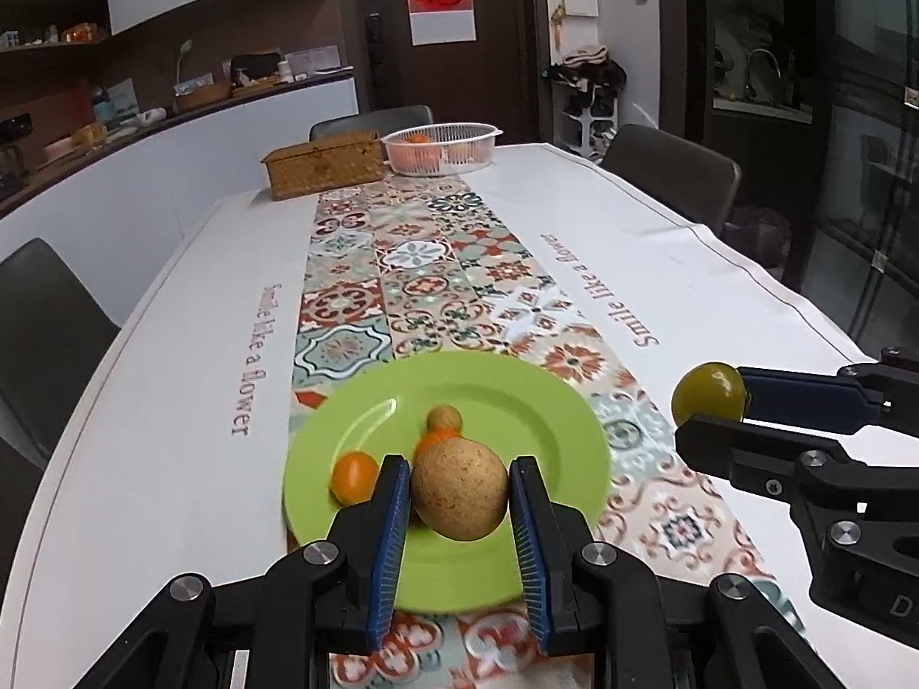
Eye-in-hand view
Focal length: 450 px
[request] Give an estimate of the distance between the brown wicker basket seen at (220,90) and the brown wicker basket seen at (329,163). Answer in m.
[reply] 1.218m
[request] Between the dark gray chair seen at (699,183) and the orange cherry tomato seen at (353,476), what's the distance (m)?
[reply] 0.677m
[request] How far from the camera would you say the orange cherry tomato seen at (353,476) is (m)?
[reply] 0.272m
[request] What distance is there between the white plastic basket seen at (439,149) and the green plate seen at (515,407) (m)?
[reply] 0.683m
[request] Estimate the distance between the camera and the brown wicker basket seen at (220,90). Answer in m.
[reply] 1.504m
